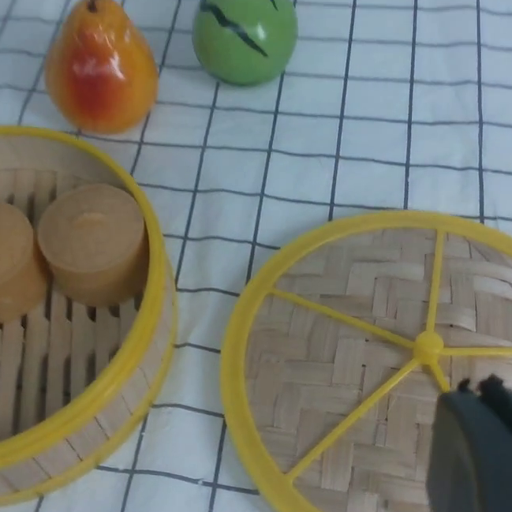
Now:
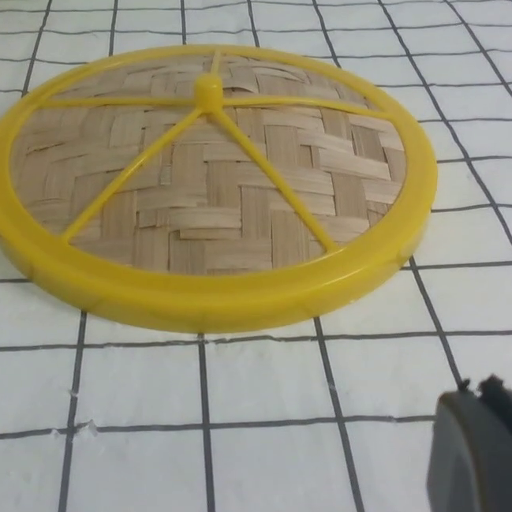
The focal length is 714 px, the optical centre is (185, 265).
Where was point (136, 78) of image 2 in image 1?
[360, 279]
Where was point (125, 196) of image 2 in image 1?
[344, 445]
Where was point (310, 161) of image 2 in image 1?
out of view
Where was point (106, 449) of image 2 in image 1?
out of view
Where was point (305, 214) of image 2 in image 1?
hidden
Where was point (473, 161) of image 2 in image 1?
out of view
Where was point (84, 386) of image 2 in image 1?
out of view
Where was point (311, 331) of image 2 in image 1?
out of view
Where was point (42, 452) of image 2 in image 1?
out of view
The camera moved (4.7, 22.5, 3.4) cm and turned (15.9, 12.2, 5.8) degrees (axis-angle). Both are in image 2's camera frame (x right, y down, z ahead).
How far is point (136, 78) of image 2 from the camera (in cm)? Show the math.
Same point in image 1: (360, 279)
Lens distortion: small
Corrected for the turn = (360, 279) rotated by (-15.9, -12.2, -5.8) degrees = (219, 470)
Shift in y = 470 - 78 = 392 px
Pixels from centre = 470 - 265 = 205 px
Depth = (focal length * move down - pixels from centre * move ahead) / shift = (714 * 22.5 - 205 * 3.4) / 392 = (16065 - 697) / 392 = 15368 / 392 = 39.2 cm
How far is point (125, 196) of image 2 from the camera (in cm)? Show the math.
Same point in image 1: (344, 445)
Lens distortion: small
Corrected for the turn = (344, 445) rotated by (-15.9, -12.2, -5.8) degrees = (227, 658)
Shift in y = 658 - 196 = 462 px
Pixels from centre = 658 - 265 = 393 px
Depth = (focal length * move down - pixels from centre * move ahead) / shift = (714 * 22.5 - 393 * 3.4) / 462 = (16065 - 1336.2) / 462 = 14728.8 / 462 = 31.9 cm
